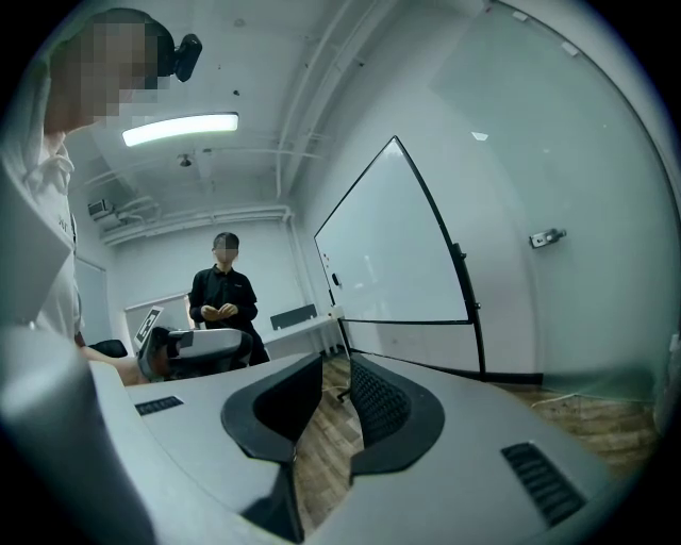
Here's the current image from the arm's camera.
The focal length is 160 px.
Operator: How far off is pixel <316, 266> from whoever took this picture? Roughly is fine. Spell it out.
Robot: Two hundred eighty-five centimetres
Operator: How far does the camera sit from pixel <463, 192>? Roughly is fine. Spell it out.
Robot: Eighty-nine centimetres
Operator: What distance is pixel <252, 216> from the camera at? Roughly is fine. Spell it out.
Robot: Two hundred fifty-nine centimetres
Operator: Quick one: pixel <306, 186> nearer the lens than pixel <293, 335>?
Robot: No
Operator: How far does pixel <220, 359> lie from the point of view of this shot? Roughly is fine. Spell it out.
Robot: Thirteen centimetres
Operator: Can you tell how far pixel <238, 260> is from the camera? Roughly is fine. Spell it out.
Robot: Two hundred fifty-one centimetres
